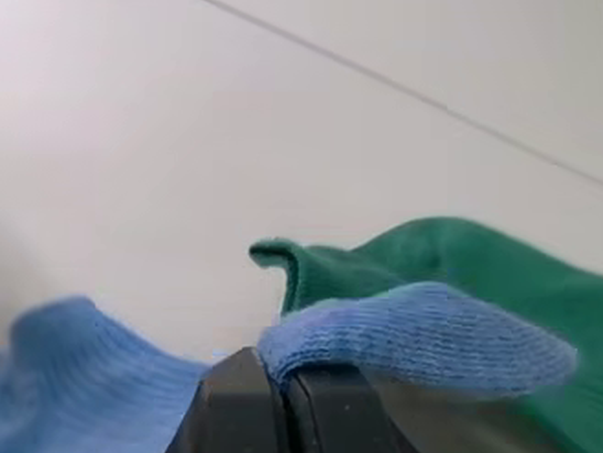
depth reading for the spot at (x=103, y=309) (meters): 0.243
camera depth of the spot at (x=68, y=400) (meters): 0.198
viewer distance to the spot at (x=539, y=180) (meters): 0.256
